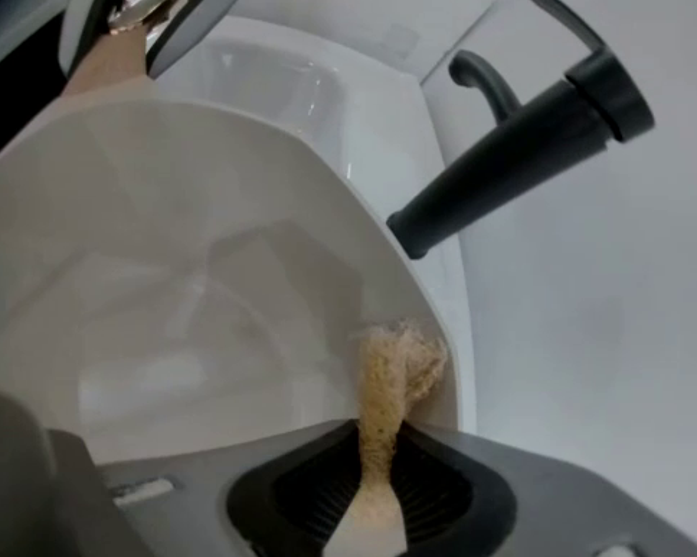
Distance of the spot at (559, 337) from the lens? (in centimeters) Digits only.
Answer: 11.1
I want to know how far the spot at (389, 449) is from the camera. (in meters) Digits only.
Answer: 0.083
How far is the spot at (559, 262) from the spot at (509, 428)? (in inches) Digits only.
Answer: 5.6
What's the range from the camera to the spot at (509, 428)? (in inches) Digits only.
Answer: 4.8
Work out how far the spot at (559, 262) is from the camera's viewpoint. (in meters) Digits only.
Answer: 0.122
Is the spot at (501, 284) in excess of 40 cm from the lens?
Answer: Nope
